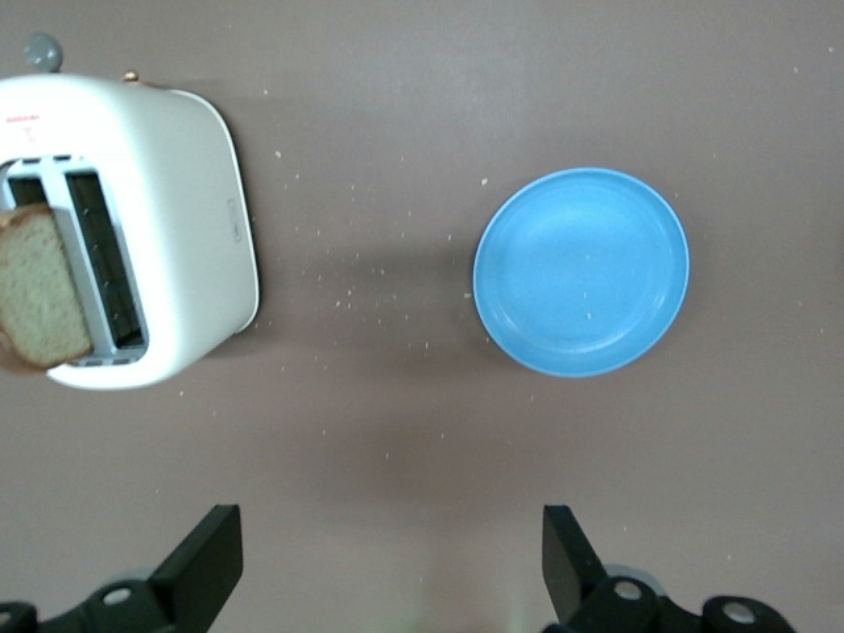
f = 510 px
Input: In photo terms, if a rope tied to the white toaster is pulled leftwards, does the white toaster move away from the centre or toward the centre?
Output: away from the centre
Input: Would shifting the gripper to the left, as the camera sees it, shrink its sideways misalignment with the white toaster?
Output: yes
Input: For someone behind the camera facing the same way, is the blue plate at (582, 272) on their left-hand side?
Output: no
